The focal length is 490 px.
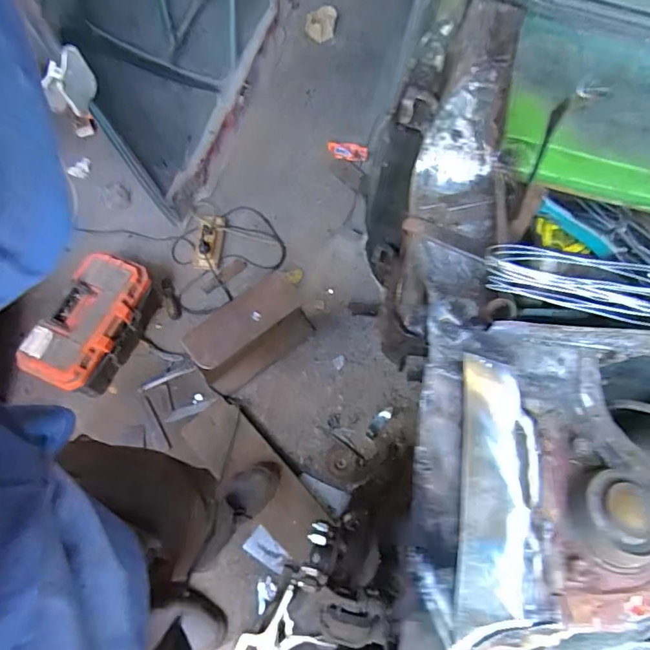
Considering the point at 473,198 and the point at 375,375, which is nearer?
the point at 473,198

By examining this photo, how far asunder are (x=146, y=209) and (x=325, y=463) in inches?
40.40

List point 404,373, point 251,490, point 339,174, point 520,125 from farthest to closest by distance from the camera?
point 339,174, point 404,373, point 251,490, point 520,125

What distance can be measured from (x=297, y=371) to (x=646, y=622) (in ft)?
3.927

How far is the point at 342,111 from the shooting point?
74.87 inches

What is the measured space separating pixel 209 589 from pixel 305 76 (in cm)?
179.8

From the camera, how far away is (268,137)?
6.073ft

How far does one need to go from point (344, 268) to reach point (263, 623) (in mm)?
1062

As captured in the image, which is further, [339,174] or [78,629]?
[339,174]

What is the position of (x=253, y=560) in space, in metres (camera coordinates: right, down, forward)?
(-0.191, 0.631, 1.314)

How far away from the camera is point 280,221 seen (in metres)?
1.759

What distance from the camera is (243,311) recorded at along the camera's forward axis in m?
1.308

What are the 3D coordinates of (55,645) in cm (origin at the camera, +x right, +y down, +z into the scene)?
(-15.3, 18.2, 27.9)

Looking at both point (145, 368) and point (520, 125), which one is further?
point (145, 368)

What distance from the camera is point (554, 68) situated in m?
0.512

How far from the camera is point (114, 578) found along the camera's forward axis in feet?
1.066

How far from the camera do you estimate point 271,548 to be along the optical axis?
130.3cm

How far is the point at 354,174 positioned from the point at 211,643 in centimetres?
151.4

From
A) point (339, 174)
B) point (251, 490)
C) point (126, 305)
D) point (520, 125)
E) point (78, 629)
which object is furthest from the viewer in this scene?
point (339, 174)

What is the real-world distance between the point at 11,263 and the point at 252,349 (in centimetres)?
125.0

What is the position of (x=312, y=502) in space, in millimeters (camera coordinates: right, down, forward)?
(-33, 462, 1278)

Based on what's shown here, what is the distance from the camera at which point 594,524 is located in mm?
375

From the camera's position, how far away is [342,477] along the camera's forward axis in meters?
1.377
